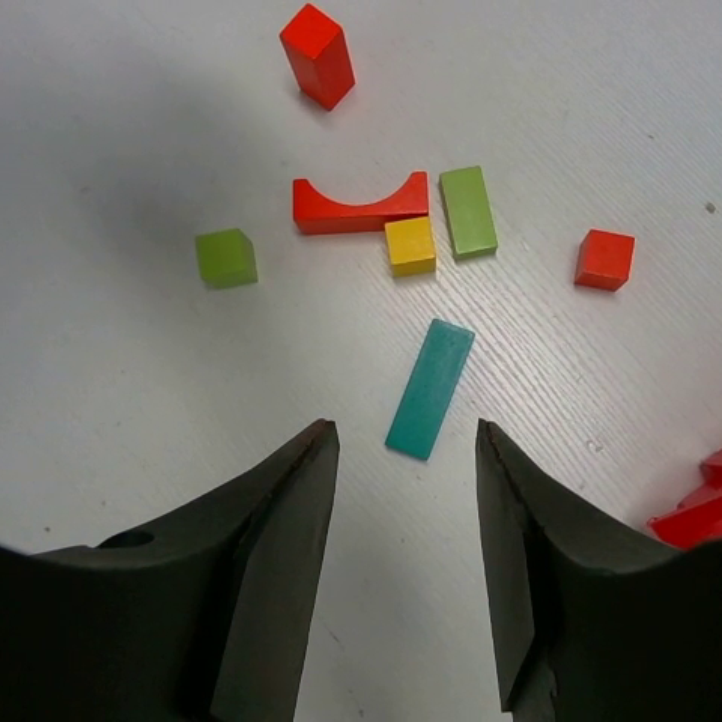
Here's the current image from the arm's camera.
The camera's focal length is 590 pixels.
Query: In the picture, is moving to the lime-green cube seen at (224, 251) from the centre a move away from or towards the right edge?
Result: Away from
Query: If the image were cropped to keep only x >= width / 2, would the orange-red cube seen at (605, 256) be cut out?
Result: No
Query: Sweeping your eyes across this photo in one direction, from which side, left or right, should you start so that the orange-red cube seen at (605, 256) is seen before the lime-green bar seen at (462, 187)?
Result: Right
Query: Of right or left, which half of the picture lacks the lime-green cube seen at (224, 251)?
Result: Right
